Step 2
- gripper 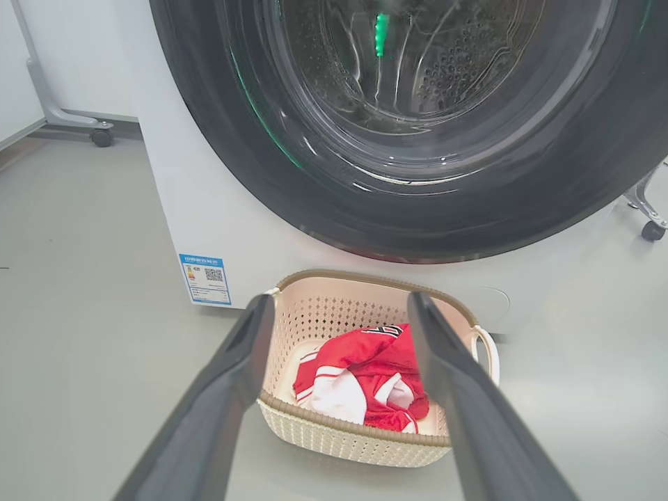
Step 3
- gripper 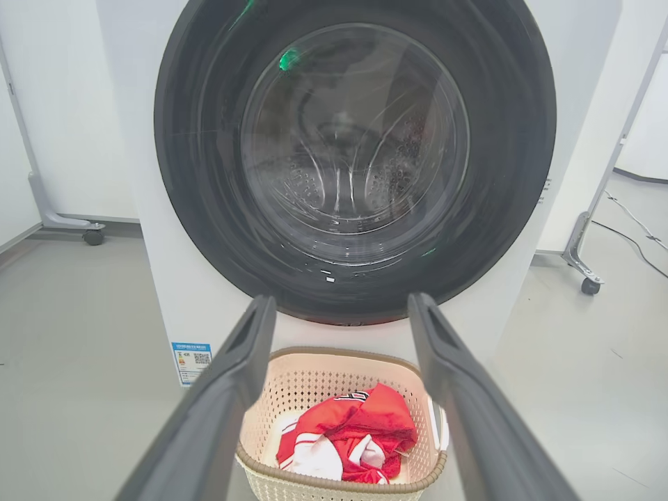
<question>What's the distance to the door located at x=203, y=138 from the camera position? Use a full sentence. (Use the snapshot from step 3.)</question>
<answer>In camera coordinates, the door located at x=203, y=138 has a depth of 43.0 cm.</answer>
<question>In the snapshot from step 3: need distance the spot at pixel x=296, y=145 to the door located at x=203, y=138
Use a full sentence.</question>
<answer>The distance separating the spot at pixel x=296, y=145 and the door located at x=203, y=138 is roughly 12.2 cm.</answer>
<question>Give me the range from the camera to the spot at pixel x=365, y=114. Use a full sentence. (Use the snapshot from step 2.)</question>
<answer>Measured from the camera, the spot at pixel x=365, y=114 is 42.2 cm away.</answer>
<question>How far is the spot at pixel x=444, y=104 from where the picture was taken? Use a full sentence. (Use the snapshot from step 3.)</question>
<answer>Seen from the camera, the spot at pixel x=444, y=104 lies at a depth of 42.9 cm.</answer>
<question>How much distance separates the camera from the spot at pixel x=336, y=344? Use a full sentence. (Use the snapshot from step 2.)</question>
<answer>Along the camera's viewing axis, the spot at pixel x=336, y=344 is 43.4 cm out.</answer>
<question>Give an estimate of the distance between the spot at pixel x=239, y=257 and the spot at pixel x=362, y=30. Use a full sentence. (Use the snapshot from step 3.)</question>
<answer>distance from the spot at pixel x=239, y=257 to the spot at pixel x=362, y=30 is roughly 32.4 cm</answer>
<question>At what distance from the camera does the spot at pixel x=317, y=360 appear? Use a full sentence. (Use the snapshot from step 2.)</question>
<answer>From where the picture was taken, the spot at pixel x=317, y=360 is about 44.1 cm away.</answer>
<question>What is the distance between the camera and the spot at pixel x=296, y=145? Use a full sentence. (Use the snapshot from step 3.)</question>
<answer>The camera sees the spot at pixel x=296, y=145 at a depth of 48.0 cm.</answer>
